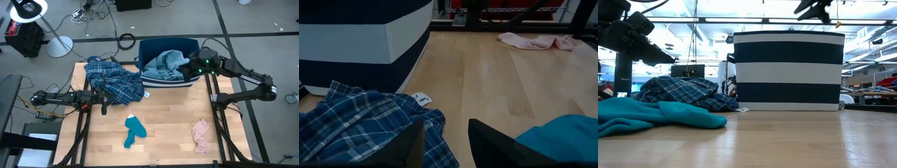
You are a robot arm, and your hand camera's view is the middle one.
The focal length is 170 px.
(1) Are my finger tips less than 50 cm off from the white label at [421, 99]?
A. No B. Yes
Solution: B
